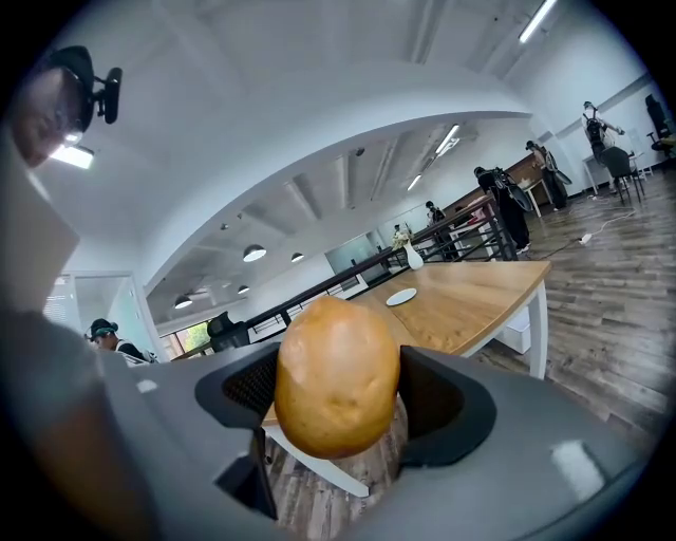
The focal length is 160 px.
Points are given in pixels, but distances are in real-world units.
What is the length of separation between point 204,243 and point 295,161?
4345 millimetres

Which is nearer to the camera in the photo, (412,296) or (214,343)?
(412,296)

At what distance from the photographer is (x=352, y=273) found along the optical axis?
1.38 metres

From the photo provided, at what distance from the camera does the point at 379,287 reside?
3.857 ft

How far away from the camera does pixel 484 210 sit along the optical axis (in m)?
1.52

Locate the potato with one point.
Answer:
(338, 376)

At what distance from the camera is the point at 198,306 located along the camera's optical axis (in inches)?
166.64

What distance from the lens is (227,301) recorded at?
5.53m

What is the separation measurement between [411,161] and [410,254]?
553.4 cm

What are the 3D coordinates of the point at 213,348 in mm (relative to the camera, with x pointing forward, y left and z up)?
(1225, 1240, -790)

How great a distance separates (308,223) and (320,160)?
222.47 inches

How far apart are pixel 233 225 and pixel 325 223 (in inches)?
156.76

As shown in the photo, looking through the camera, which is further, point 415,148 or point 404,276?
point 415,148

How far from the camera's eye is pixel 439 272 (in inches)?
31.27

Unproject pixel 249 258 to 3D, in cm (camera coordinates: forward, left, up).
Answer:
(325.8, 200.7, 21.1)

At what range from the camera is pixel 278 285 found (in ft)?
23.10

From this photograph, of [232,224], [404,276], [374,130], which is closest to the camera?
[404,276]

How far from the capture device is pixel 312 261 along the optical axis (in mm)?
7151
